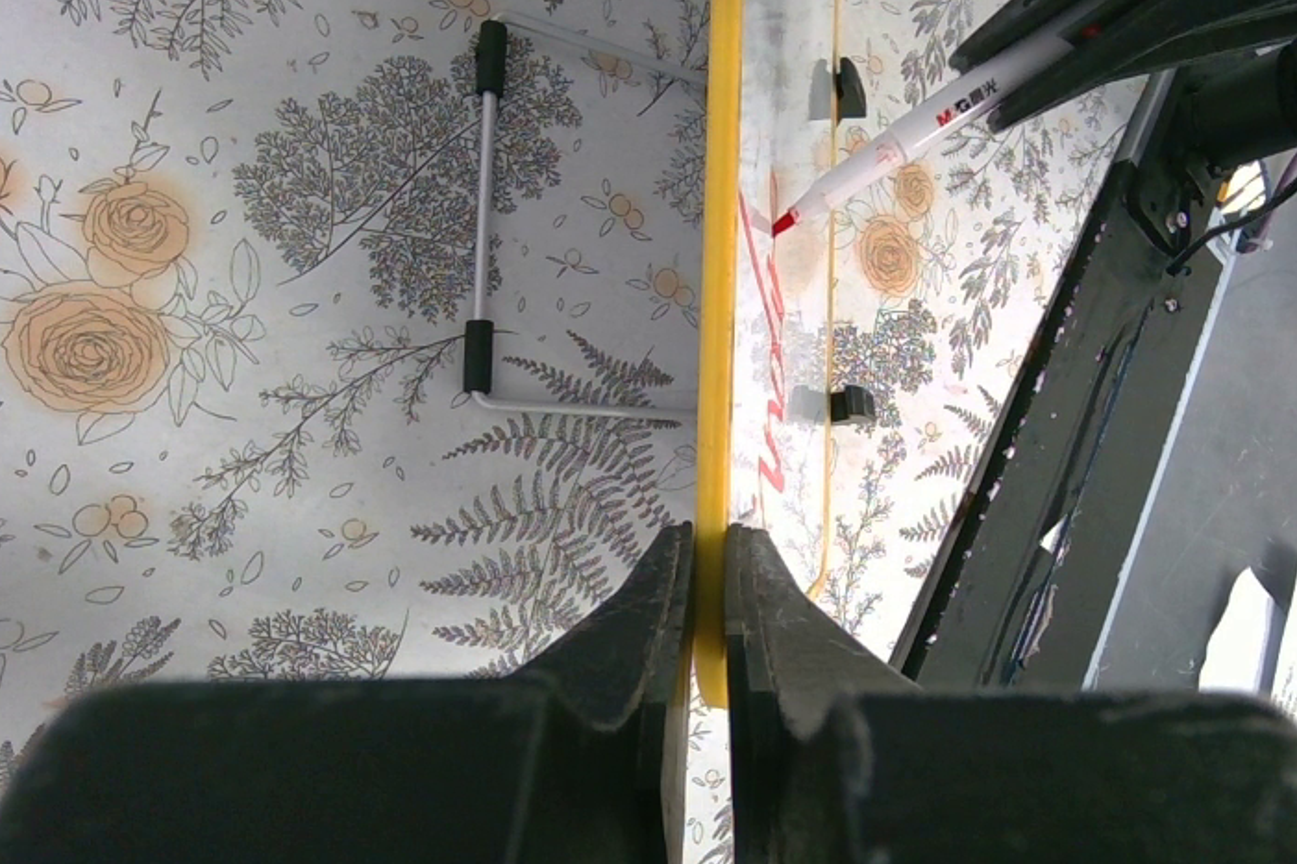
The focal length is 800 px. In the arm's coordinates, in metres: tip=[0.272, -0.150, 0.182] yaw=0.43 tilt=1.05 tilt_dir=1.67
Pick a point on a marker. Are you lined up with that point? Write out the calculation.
Marker: at (970, 97)
Spot straight below the gripper: (497, 532)
Gap right in the image ≈ 0.058 m
Gap up in the image ≈ 0.100 m
Image right, in the arm's axes = (cos(yaw), sin(yaw)) = (cos(0.43), sin(0.43)) = (0.909, 0.417)
Image up, in the arm's axes = (-sin(yaw), cos(yaw)) = (-0.417, 0.909)
Move = gap right × image right + gap up × image up = 0.058 × (0.909, 0.417) + 0.100 × (-0.417, 0.909) = (0.011, 0.115) m
Target = tip + move = (0.272, -0.150) + (0.011, 0.115) = (0.283, -0.035) m
Distance to move = √(0.011² + 0.115²) = 0.116 m
Lined up (within 0.02 m)? 0.116 ≥ 0.02, so no
